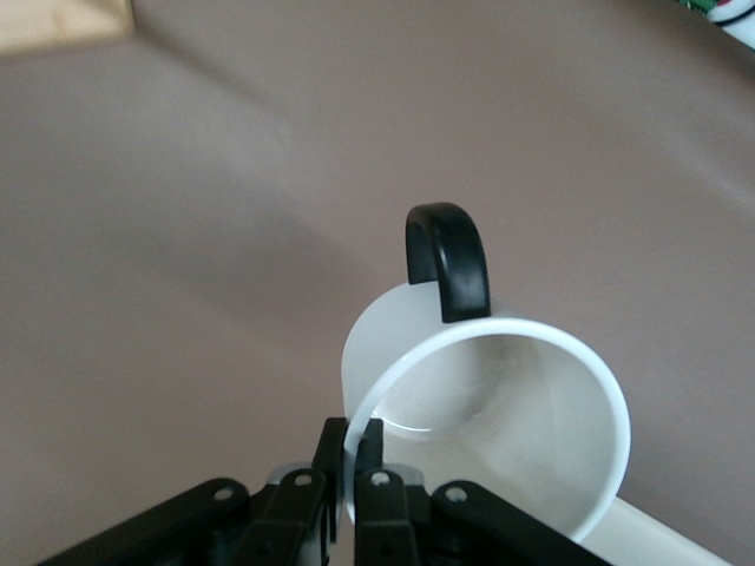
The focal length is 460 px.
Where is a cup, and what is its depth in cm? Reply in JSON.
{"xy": [491, 397], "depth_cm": 21.3}
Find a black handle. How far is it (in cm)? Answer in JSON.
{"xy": [444, 247], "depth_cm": 14.1}
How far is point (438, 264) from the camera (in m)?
0.142
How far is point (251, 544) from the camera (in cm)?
8.8
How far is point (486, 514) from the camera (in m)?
0.104
